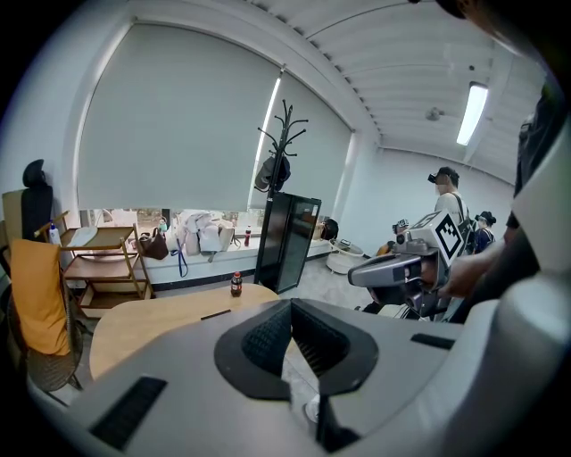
If you measured straight from pixel (x=339, y=135) to pixel (x=330, y=128) with a ruler, what would you get? Answer in a sentence.

The Euclidean distance from pixel (x=339, y=135) to pixel (x=330, y=128) measures 0.3 m.

What's the 3D distance pixel (x=241, y=223) to pixel (x=300, y=106)? Answer in a sentence.

A straight line from pixel (x=241, y=223) to pixel (x=300, y=106) would be 1.7 m long.

What depth would a depth sensor at the camera report for pixel (x=170, y=208)? Answer in a sentence.

The distance from the camera to pixel (x=170, y=208) is 1.0 m.

Is pixel (x=339, y=135) located more distant from the camera compared to pixel (x=300, y=106)? Return a boolean.

True

